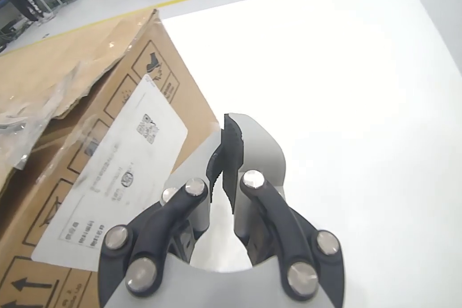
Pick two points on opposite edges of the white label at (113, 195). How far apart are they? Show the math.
Real span ≈ 12.3 cm
Edge pixels: (69, 267), (170, 105)
Apparent span = √((170 - 69)² + (267 - 105)²) = 191 px
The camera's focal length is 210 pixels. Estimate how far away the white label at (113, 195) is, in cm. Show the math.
Depth = focal length × real span / apparent span = 210 × 12.3 / 191 = 13.5 cm
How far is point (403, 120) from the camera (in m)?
0.216
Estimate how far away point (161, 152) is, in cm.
17.1
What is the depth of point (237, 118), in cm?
11.6
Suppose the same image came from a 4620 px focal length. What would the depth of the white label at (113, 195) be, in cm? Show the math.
Depth = focal length × real span / apparent span = 4620 × 12.3 / 191 = 297.5 cm
